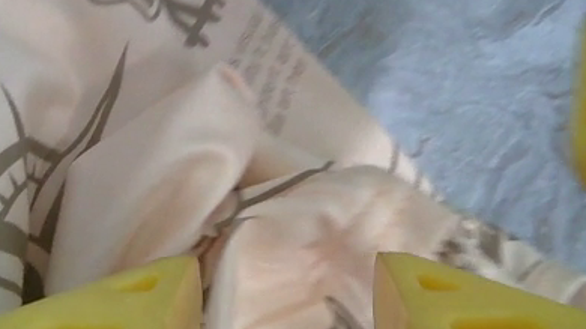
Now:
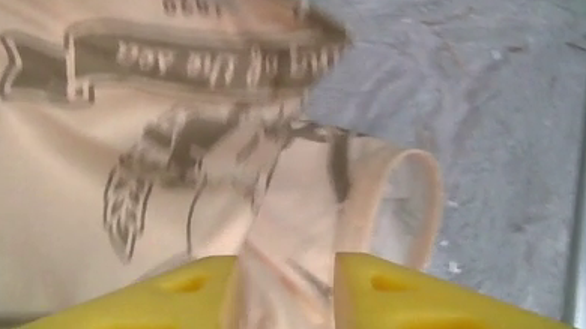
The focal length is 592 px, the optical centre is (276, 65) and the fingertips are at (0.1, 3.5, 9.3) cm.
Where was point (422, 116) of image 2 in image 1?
[541, 207]
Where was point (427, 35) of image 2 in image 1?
[548, 109]
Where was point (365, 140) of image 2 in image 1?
[519, 246]
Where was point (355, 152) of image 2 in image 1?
[509, 259]
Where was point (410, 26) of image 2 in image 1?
[534, 95]
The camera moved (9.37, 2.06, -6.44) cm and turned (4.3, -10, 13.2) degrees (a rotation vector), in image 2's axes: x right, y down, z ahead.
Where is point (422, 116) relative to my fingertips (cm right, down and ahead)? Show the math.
Match in image 1: (541, 207)
Lens distortion: small
Without the rotation = (541, 207) rotated by (-4.3, 10, -13.2) degrees = (718, 187)
Shift in x = 718 - 422 = 296 px
Pixels from centre = 718 - 276 = 442 px
Depth = (focal length · move right - pixels from centre · move ahead) / shift = (592 · 9.37 - 442 · (-6.44)) / 296 = (5547.04 - (-2846.48)) / 296 = 8393.52 / 296 = 28.4 cm
Right of the camera = (x - centre x) · depth / focal length = (422 - 276) · 28.4 / 592 = 7.0 cm
Down from the camera = (y - centre y) · depth / focal length = (116 - 65) · 28.4 / 592 = 2.4 cm
Offset = (right, down, depth) - fingertips = (7.0, 2.4, 28.4) - (0.1, 3.5, 9.3) = (6.9, -1.1, 19.1) cm
Between the fingers? no
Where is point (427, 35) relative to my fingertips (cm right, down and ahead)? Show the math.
Match in image 1: (548, 109)
Lens distortion: small
Without the rotation = (548, 109) rotated by (-4.3, 10, -13.2) degrees = (695, 77)
Shift in x = 695 - 427 = 268 px
Pixels from centre = 695 - 276 = 419 px
Depth = (focal length · move right - pixels from centre · move ahead) / shift = (592 · 9.37 - 419 · (-6.44)) / 268 = (5547.04 - (-2698.36)) / 268 = 8245.4 / 268 = 30.8 cm
Right of the camera = (x - centre x) · depth / focal length = (427 - 276) · 30.8 / 592 = 7.9 cm
Down from the camera = (y - centre y) · depth / focal length = (35 - 65) · 30.8 / 592 = -1.6 cm
Offset = (right, down, depth) - fingertips = (7.9, -1.6, 30.8) - (0.1, 3.5, 9.3) = (7.8, -5.1, 21.5) cm
Between the fingers? no
